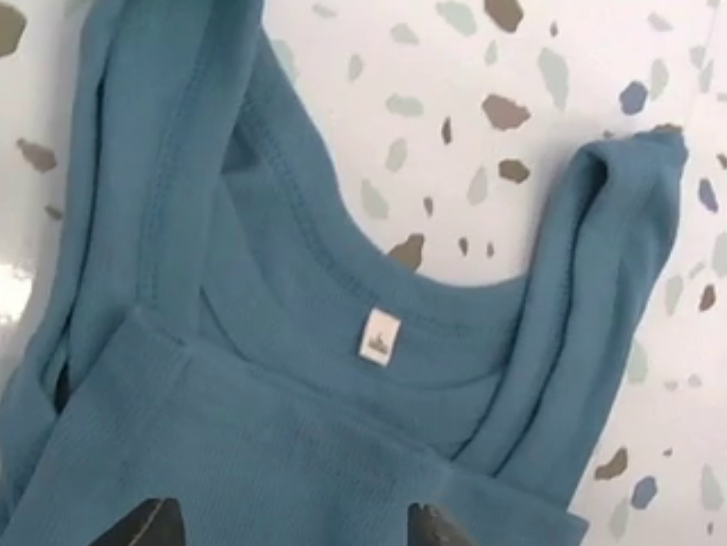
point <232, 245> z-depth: 0.26 m
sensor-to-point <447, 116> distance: 0.31 m
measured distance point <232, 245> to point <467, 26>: 0.12 m
